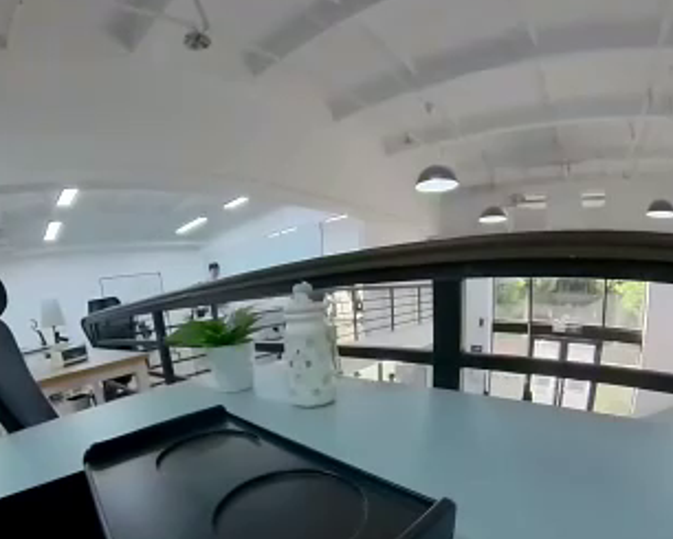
In three-dimensional space, how far apart are the spot at pixel 322,403 and the box @ 262,507?
0.37 m.
What depth would a depth sensor at the camera report for the spot at pixel 561,207?
5.33 m.
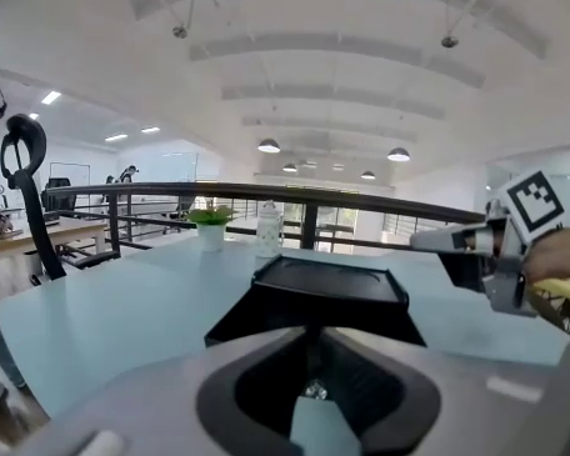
In three-dimensional space, how far apart are the spot at pixel 296,76 and the box @ 323,292?
4.56 m.
What depth would a depth sensor at the camera report for the box @ 323,292?
0.27 m.
